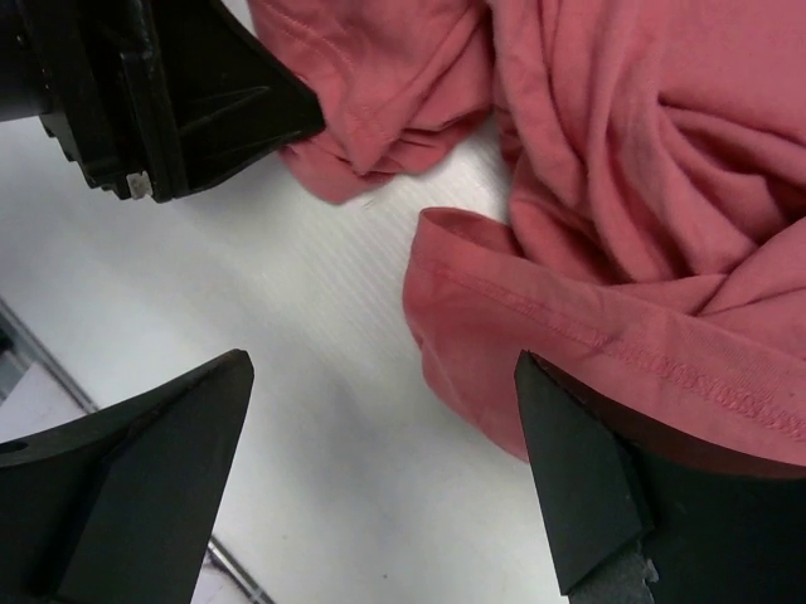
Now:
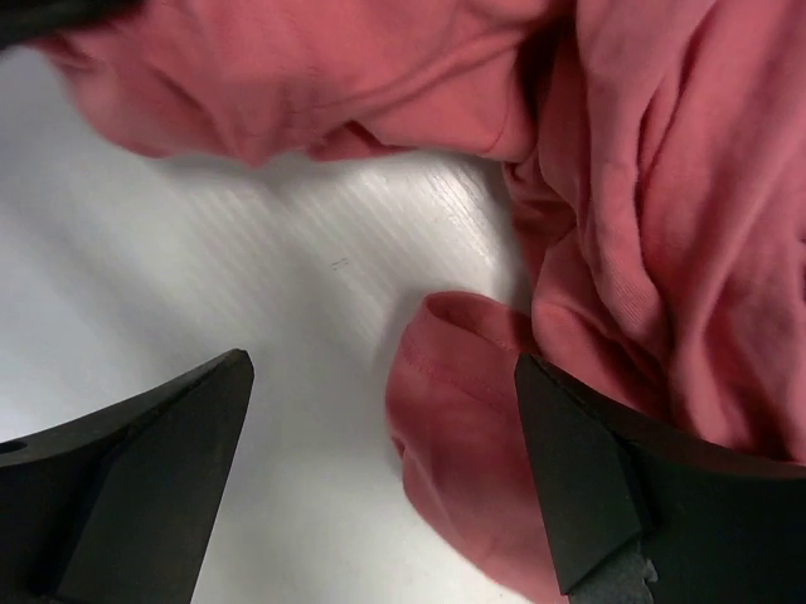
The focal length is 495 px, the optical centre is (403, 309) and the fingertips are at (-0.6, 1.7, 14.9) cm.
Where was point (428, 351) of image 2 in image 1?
[431, 255]
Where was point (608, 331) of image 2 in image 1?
[563, 215]
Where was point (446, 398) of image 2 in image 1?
[447, 293]
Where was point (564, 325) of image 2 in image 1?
[533, 218]
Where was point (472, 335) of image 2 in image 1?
[464, 240]
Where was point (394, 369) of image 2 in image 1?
[407, 274]
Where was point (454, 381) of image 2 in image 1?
[451, 277]
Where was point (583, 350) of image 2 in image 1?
[554, 240]
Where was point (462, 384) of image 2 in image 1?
[458, 279]
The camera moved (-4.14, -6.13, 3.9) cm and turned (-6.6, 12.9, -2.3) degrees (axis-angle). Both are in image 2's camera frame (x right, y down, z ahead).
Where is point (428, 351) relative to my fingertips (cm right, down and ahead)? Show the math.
Same point in image 1: (431, 255)
Lens distortion: small
Corrected for the turn = (431, 255) rotated by (6.6, -12.9, 2.3) degrees = (321, 194)
Shift in y = 194 − 351 = -157 px
Pixels from centre = 194 − 309 = -115 px
Depth = (focal length × move down − pixels from centre × move ahead) ÷ shift = (495 × (-6.13) − (-115) × 3.9) ÷ (-157) = (-3034.35 − (-448.5)) ÷ (-157) = -2585.85 ÷ (-157) = 16.5 cm
Right of the camera = (x − centre x) × depth ÷ focal length = (428 − 403) × 16.5 ÷ 495 = 0.8 cm
Down from the camera = (y − centre y) × depth ÷ focal length = (351 − 309) × 16.5 ÷ 495 = 1.4 cm
Offset = (right, down, depth) − fingertips = (0.8, 1.4, 16.5) − (-0.6, 1.7, 14.9) = (1.4, -0.3, 1.6) cm
Between the fingers? maybe
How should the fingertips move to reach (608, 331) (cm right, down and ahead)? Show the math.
Same point in image 1: (563, 215)
Lens distortion: small
Corrected for the turn = (563, 215) rotated by (6.6, -12.9, 2.3) degrees = (454, 164)
Shift in y = 164 − 331 = -167 px
Pixels from centre = 164 − 309 = -145 px
Depth = (focal length × move down − pixels from centre × move ahead) ÷ shift = (495 × (-6.13) − (-145) × 3.9) ÷ (-167) = (-3034.35 − (-565.5)) ÷ (-167) = -2468.85 ÷ (-167) = 14.8 cm
Right of the camera = (x − centre x) × depth ÷ focal length = (608 − 403) × 14.8 ÷ 495 = 6.1 cm
Down from the camera = (y − centre y) × depth ÷ focal length = (331 − 309) × 14.8 ÷ 495 = 0.7 cm
Offset = (right, down, depth) − fingertips = (6.1, 0.7, 14.8) − (-0.6, 1.7, 14.9) = (6.7, -1.0, -0.1) cm
Between the fingers? no
